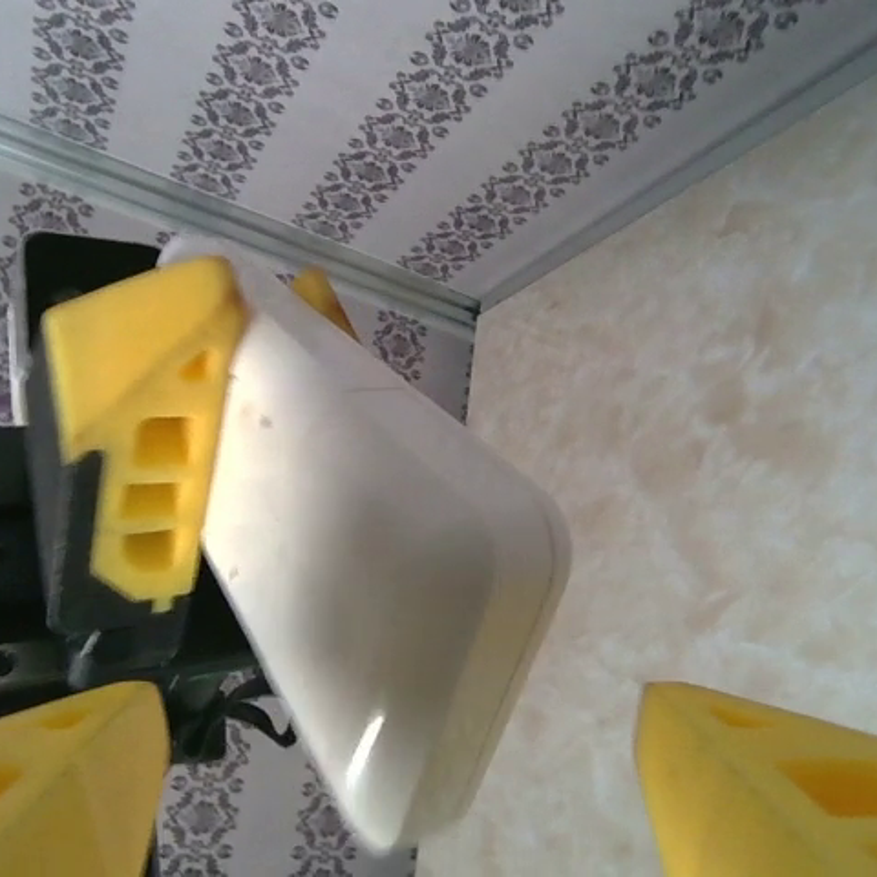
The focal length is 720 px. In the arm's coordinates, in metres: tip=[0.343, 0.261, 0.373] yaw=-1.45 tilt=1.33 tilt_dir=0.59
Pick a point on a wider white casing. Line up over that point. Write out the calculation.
Wider white casing: at (379, 603)
Spot straight below the gripper: (401, 717)
Error right in the image ≈ 0.009 m, after correcting for the viewing angle (in raw pixels, the point is left of the landing spot)
Error up in the image ≈ 0.011 m
Image right, in the arm's axes = (cos(yaw), sin(yaw)) = (cos(-1.45), sin(-1.45)) = (0.121, -0.993)
Image up, in the arm's axes = (-sin(yaw), cos(yaw)) = (0.993, 0.121)
Move = error right × image right + error up × image up = 0.009 × (0.121, -0.993) + 0.011 × (0.993, 0.121) = (0.012, -0.008) m
New position = tip + move = (0.343, 0.261) + (0.012, -0.008) = (0.355, 0.253) m
Distance to move = √(0.012² + (-0.008)²) = 0.014 m
Already lined up (within 0.02 m)? 0.014 < 0.02, so yes
